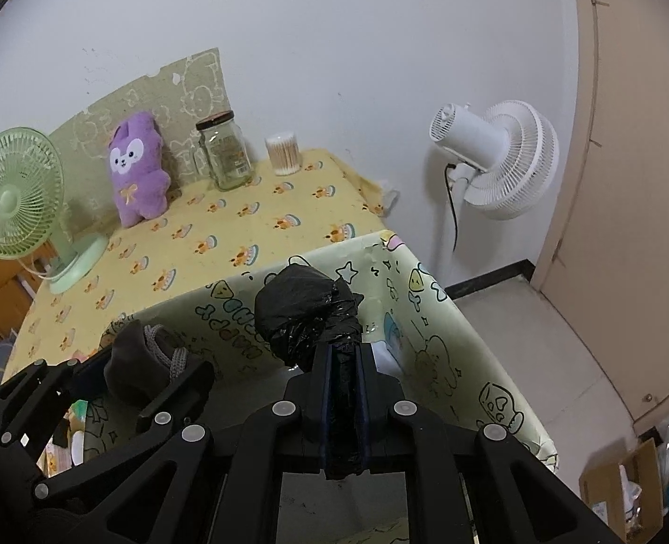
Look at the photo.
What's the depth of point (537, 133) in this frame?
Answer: ~40.6 centimeters.
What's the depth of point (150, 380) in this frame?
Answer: ~10.2 centimeters.
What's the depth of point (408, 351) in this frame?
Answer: ~16.4 centimeters.
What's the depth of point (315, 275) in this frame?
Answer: ~14.0 centimeters.
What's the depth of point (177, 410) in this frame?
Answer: ~9.4 centimeters.
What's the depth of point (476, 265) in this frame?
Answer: ~102.3 centimeters.
